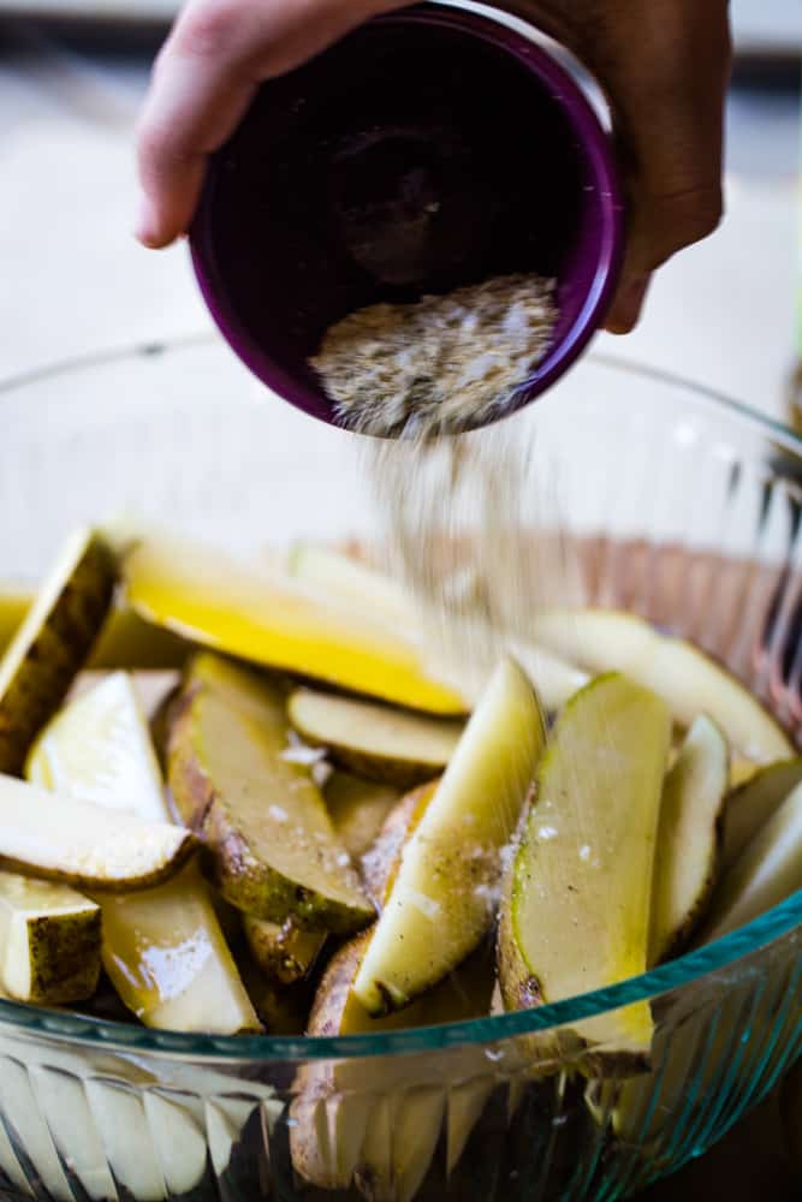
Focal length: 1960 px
From where the picture was taken, the potato wedge @ (588,867) is about 44 centimeters away.
Point (245,237) and the potato wedge @ (588,867) sit about 17 centimeters from each other.
The image puts point (426,950) at a depth of 44 centimeters.
The camera is separated from point (393,52) by 46 centimeters.
